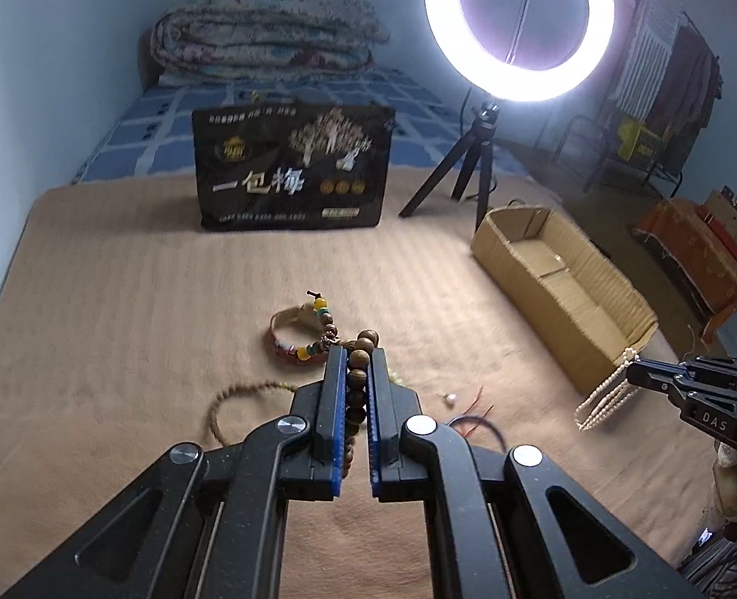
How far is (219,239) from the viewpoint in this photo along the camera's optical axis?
0.389m

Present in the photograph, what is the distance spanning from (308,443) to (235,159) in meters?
0.364

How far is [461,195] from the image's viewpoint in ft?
1.829

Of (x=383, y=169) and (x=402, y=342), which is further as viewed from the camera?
(x=383, y=169)

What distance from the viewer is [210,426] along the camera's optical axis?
0.820 feet

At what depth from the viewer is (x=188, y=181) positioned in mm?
451

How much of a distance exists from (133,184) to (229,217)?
20.1 centimetres

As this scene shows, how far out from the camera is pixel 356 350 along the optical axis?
0.409 feet

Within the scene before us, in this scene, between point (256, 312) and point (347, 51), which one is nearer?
point (256, 312)

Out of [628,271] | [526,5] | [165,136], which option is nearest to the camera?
[526,5]

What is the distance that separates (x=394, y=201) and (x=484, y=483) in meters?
0.490

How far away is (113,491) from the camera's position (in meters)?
0.186

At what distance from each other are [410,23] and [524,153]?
1.032 meters

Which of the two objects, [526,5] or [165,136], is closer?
[526,5]

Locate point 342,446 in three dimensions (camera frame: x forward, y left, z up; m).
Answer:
(0.080, 0.006, -0.037)

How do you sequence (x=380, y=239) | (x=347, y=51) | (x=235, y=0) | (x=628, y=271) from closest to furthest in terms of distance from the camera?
(x=380, y=239) < (x=235, y=0) < (x=347, y=51) < (x=628, y=271)

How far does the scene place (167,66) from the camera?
71.6cm

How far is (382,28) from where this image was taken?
84.3cm

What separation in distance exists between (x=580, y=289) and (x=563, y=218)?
11.5 centimetres

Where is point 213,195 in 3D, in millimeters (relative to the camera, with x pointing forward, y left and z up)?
(367, 184, 121)

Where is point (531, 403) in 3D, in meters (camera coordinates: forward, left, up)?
(0.324, -0.172, -0.112)

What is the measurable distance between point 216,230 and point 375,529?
37.3 cm

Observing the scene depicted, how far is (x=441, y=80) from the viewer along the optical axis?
5.089ft
